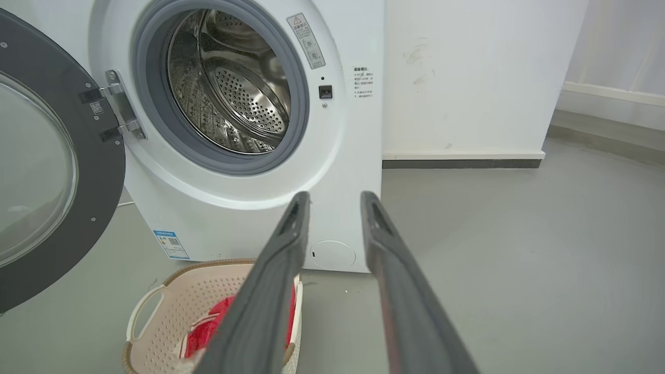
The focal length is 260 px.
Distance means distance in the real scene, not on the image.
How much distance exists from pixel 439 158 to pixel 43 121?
44.84 inches

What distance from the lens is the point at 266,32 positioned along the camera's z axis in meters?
0.41

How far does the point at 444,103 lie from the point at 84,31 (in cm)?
101.6

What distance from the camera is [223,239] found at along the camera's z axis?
66.9 centimetres

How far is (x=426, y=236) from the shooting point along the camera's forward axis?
31.51 inches

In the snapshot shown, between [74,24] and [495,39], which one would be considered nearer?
[74,24]

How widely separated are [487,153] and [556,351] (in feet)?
2.44

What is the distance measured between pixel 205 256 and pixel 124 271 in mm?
304

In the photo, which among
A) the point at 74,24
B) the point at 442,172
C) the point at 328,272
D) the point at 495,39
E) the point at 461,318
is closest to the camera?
the point at 74,24

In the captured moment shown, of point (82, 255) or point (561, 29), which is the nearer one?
point (82, 255)

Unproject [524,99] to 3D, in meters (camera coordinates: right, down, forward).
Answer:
(0.711, -0.307, 0.919)

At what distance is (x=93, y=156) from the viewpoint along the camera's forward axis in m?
0.46

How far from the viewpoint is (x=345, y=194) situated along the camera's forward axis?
1.754 ft

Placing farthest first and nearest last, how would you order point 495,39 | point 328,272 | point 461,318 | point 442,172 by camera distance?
point 442,172, point 495,39, point 328,272, point 461,318

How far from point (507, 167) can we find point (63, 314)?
1.58 metres

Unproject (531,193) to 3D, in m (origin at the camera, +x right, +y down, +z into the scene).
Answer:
(0.729, 0.033, 0.915)

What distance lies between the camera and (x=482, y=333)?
545 millimetres

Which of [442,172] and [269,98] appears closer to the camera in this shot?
[269,98]

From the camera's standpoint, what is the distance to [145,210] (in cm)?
65.2

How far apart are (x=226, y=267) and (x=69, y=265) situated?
0.28 m

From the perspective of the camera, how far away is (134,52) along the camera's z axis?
1.509 feet

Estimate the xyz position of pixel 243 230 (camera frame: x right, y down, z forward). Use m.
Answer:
(-0.211, 0.113, 0.638)

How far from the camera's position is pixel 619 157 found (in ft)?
3.42
